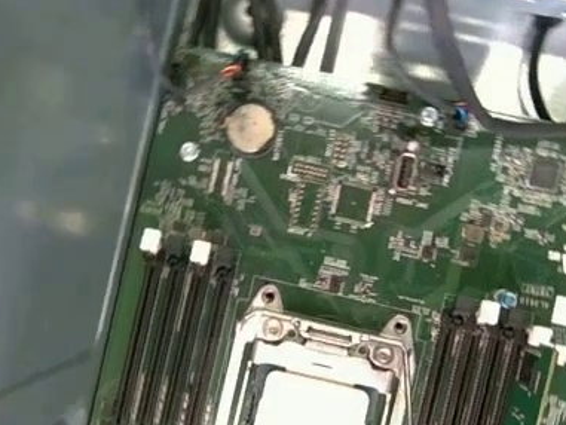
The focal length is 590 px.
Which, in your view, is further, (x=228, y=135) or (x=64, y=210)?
(x=228, y=135)

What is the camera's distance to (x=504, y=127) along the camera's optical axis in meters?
0.23

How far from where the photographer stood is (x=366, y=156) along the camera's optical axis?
0.816ft

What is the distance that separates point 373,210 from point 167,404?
0.12 m

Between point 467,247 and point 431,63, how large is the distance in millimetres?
83

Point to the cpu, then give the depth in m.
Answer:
(308, 424), 0.233 m

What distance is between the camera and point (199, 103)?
0.25 metres

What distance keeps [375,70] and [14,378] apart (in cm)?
18.9

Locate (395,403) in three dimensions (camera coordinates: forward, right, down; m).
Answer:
(0.236, 0.046, 0.078)

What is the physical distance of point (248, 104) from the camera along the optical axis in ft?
0.81

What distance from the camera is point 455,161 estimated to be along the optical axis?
0.25 m

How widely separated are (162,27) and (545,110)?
161mm

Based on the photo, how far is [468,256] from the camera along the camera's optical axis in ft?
0.80

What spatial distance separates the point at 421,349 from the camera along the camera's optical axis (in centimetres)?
24.1

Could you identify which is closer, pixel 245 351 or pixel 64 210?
pixel 64 210

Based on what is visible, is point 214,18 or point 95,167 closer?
point 95,167

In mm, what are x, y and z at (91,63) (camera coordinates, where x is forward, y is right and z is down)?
(184, -59, -46)

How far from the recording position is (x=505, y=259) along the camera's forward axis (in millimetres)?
243
